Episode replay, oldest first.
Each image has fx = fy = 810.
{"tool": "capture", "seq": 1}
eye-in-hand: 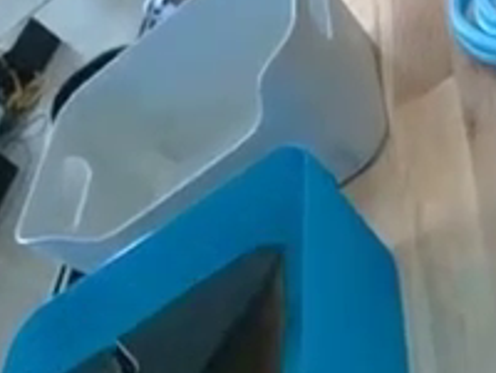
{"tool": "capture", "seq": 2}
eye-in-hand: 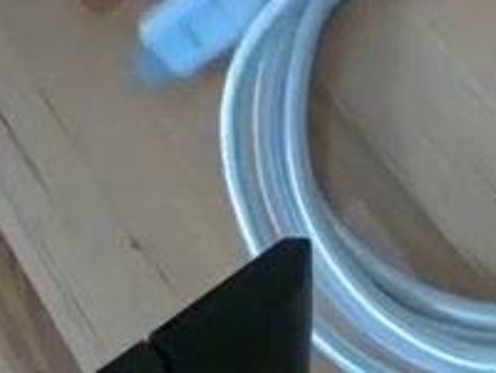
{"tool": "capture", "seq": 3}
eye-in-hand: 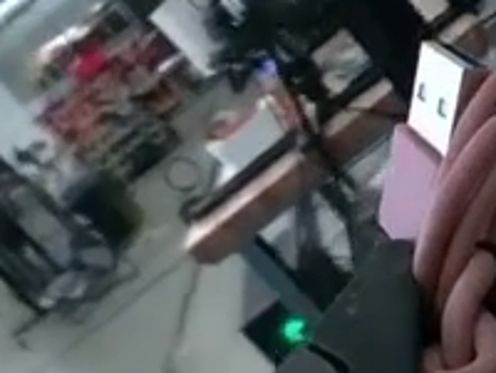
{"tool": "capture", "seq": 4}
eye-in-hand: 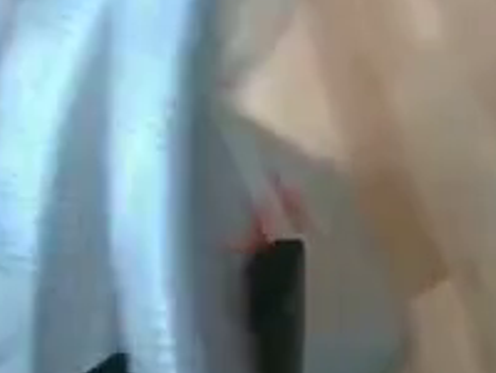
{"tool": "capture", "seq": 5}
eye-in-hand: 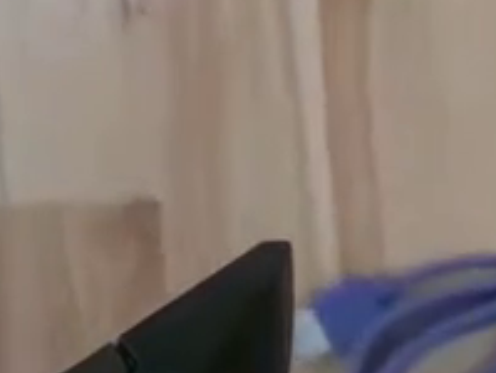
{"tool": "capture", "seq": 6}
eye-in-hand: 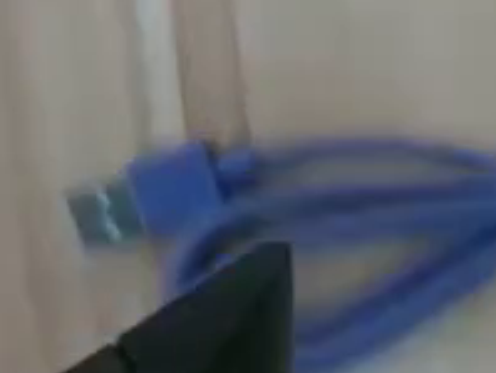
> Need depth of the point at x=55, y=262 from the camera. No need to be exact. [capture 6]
166 millimeters
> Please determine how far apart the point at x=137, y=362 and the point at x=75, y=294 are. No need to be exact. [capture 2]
168 millimeters
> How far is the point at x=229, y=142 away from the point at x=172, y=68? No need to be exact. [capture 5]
24 millimeters
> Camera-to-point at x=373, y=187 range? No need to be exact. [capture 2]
215 millimeters
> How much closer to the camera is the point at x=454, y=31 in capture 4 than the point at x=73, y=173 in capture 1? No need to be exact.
121 millimeters
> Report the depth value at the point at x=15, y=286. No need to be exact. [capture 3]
5850 millimeters
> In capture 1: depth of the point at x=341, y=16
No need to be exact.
435 millimeters
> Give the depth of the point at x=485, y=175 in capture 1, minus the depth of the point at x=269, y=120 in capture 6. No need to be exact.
175 millimeters
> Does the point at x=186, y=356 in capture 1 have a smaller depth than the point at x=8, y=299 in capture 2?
yep
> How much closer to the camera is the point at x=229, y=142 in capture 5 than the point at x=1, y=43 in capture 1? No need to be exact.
4724 millimeters
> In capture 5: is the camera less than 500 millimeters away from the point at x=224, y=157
yep
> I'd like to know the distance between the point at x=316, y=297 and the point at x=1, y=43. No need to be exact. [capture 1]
4953 millimeters
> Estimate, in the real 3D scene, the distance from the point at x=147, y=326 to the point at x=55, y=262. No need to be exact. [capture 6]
88 millimeters
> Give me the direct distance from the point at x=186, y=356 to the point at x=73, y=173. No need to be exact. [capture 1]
446 millimeters
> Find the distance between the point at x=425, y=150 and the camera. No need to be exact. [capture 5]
222 millimeters
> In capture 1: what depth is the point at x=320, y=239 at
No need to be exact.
293 millimeters
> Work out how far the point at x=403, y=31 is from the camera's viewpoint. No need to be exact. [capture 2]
221 millimeters
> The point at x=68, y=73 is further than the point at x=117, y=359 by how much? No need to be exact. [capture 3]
982 millimeters
